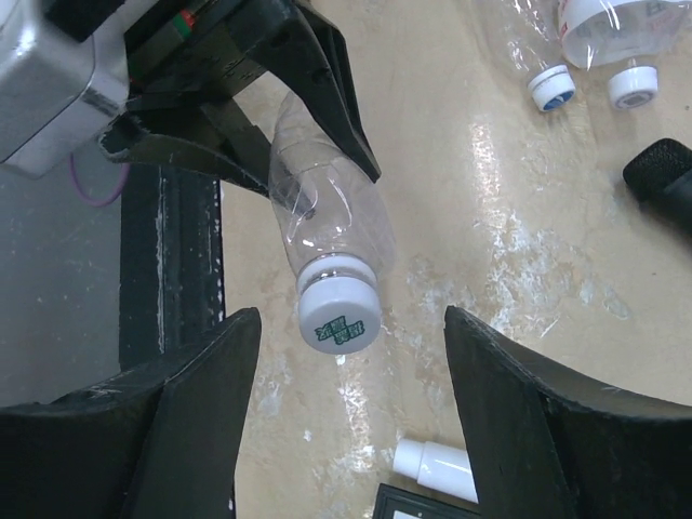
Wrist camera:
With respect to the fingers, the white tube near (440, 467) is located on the right.
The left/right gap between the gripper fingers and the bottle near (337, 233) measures 5 millimeters to the left.
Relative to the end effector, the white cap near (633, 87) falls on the right.
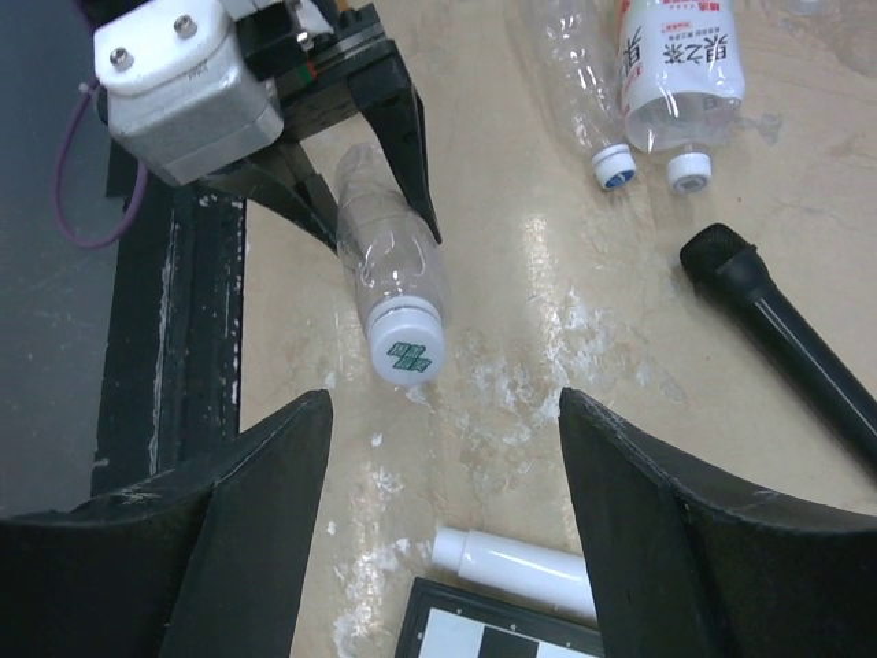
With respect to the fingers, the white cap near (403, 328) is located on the left.
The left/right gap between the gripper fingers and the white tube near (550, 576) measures 65 millimeters to the right.
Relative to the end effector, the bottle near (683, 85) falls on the right.
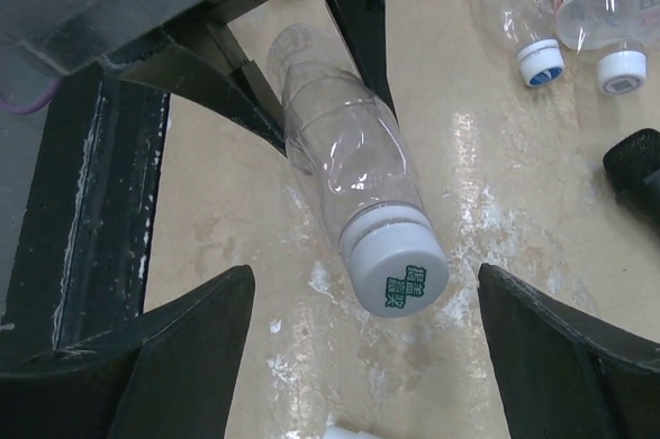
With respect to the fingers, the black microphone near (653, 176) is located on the right.
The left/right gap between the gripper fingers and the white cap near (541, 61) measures 129 millimeters to the right.
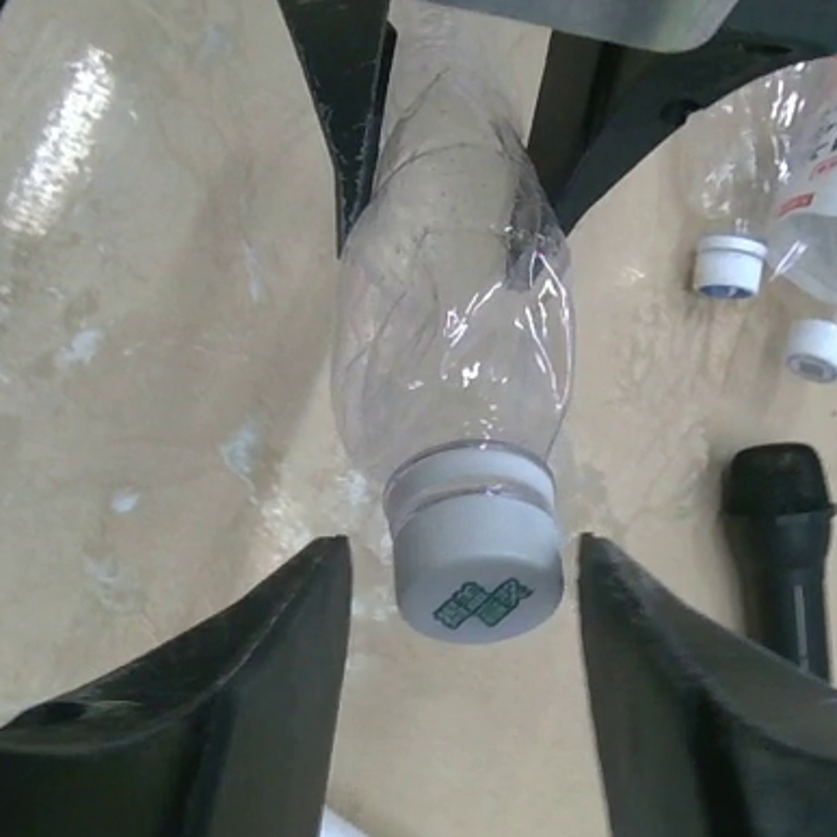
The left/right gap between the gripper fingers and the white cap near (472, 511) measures 2 millimeters to the right.
